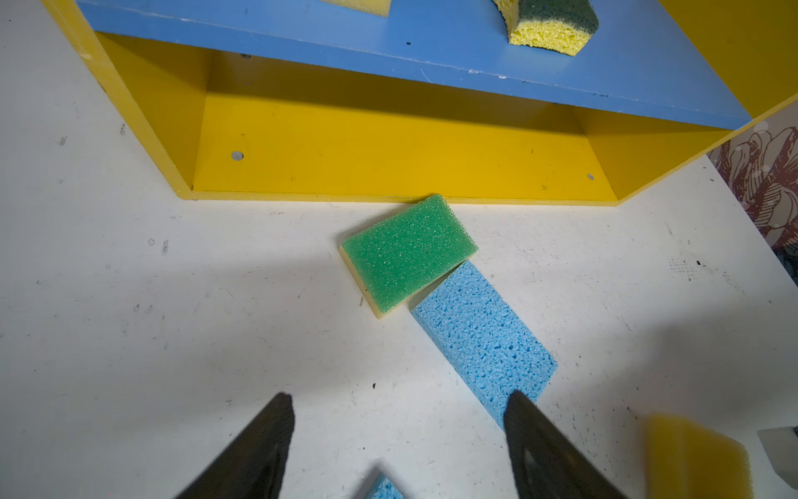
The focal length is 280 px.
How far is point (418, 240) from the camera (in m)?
0.259
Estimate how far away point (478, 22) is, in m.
0.196
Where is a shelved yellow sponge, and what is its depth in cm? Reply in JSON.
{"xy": [696, 463], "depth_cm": 22.9}
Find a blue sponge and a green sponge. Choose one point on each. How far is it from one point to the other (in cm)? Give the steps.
Blue sponge: at (500, 359), depth ≈ 24.1 cm
Green sponge: at (417, 245), depth ≈ 25.7 cm
Gap across the image ≈ 11.6 cm
Depth gap = 25.7 - 24.1 = 1.6 cm
Total distance = √(gap across the image² + depth gap²) = √(11.6² + 1.6²) = 11.7 cm
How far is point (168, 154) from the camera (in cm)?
19.2
